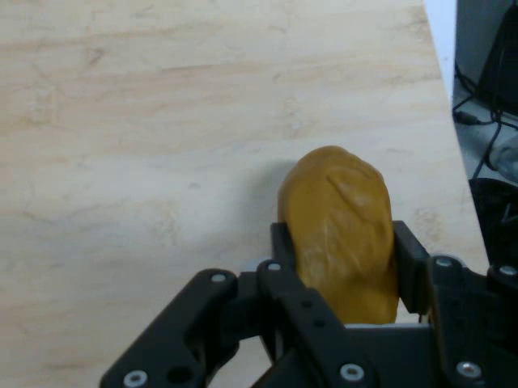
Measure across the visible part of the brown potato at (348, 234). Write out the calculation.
Actual size ~ 3.8 cm
Endpoints: (291, 239), (392, 231)
Size in the image = sqrt((392 - 291)**2 + (239 - 231)**2) = 101 px
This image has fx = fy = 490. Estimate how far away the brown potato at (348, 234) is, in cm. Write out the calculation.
Depth = focal length * actual size / size in the image = 490 * 3.8 / 101 = 18.4 cm
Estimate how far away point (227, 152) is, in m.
0.263
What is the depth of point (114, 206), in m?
0.250
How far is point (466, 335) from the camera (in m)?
0.106
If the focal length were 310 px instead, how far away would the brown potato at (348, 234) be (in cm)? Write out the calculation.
Depth = focal length * actual size / size in the image = 310 * 3.8 / 101 = 11.7 cm
